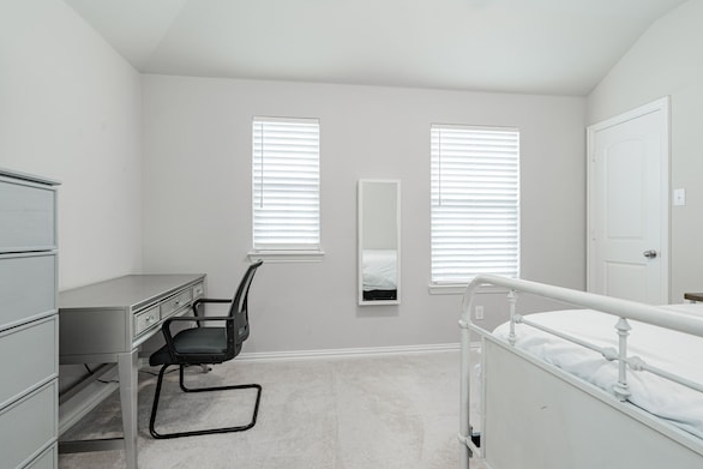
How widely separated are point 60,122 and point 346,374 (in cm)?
245

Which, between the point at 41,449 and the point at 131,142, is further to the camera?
the point at 131,142

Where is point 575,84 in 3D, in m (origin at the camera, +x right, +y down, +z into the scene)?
(2.07, -1.39, 3.28)

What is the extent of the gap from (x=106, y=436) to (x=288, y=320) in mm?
1428

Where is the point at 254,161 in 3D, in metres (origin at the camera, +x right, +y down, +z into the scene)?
(-0.83, -0.63, 3.03)

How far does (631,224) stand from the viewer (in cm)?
299

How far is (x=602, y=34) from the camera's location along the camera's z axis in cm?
286

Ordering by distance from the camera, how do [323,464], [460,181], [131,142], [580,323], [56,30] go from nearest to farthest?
1. [580,323]
2. [323,464]
3. [56,30]
4. [131,142]
5. [460,181]

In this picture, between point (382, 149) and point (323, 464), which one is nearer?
point (323, 464)

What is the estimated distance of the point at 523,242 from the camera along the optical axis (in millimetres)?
3373

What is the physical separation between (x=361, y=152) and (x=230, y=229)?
1312 millimetres

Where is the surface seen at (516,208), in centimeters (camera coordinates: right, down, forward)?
(158, -25, 338)

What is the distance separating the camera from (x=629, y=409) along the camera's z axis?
76 cm

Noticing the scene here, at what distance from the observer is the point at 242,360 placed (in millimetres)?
2991

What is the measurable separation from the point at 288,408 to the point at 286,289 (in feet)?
3.48

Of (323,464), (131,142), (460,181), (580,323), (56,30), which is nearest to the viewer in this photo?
(580,323)

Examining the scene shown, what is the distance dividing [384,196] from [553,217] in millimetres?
1683

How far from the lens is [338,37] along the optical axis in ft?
8.85

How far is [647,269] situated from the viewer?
9.41ft

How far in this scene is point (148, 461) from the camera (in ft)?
5.60

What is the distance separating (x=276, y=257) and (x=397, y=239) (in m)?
1.07

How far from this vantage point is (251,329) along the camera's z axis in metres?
3.01

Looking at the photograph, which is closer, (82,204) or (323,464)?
(323,464)
